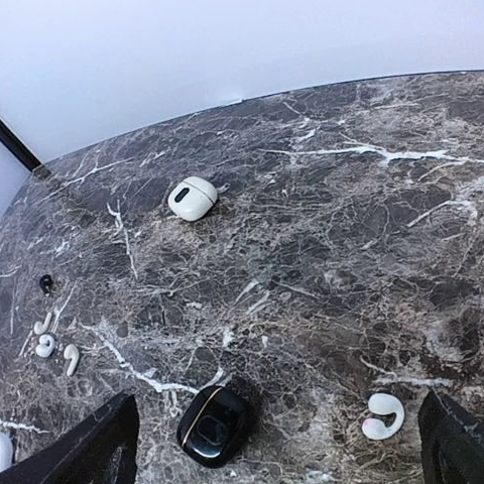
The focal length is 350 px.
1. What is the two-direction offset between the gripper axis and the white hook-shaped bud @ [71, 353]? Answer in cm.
The gripper should go 20.7 cm to the left and 13.8 cm down.
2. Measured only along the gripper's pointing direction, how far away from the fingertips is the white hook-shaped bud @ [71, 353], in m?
About 0.152 m along the axis.
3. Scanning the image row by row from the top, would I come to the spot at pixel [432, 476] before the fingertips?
No.
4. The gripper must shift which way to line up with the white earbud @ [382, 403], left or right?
right
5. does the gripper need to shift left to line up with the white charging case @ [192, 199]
yes
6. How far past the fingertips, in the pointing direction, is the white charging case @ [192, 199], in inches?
Still 9.8 in.
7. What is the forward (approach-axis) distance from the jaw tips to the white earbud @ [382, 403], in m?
Still 0.059 m.
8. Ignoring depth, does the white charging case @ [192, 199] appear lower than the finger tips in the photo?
No.
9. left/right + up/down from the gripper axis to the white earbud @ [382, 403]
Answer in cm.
To line the gripper up with the white earbud @ [382, 403] in its own frame, it should move 6.0 cm to the right and 7.3 cm down.
